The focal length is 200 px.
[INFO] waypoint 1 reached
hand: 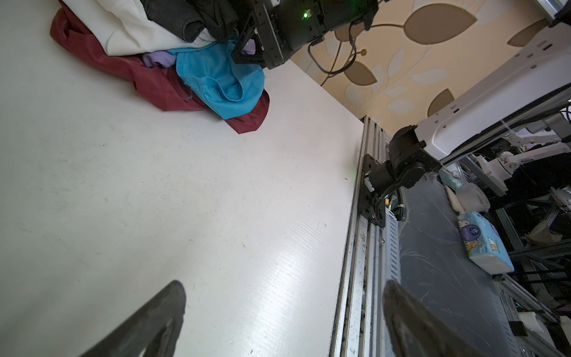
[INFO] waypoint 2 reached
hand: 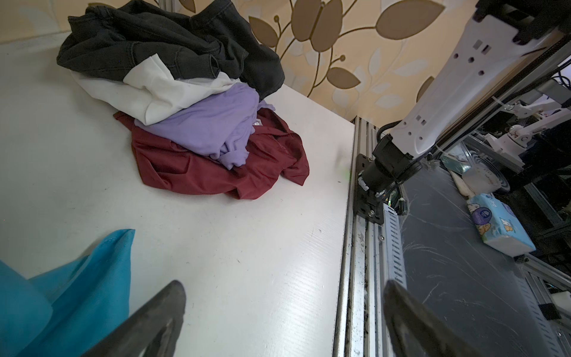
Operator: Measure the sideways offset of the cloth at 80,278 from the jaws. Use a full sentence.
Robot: Laterally, the cloth at 80,278 lies away from the gripper tips by 216 mm left.
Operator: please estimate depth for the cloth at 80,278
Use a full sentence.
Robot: The estimated depth of the cloth at 80,278 from the camera is 212 mm.
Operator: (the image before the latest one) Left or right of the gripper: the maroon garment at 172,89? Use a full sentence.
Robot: Relative to the end effector, the maroon garment at 172,89 falls on the left.
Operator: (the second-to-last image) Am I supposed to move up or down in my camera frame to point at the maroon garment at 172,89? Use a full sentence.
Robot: In the camera picture, the jaws need to travel toward the maroon garment at 172,89 by going up.
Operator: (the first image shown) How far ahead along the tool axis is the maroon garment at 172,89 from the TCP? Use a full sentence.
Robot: Looking down the gripper's axis, the fingertips are behind the maroon garment at 172,89 by 264 mm.
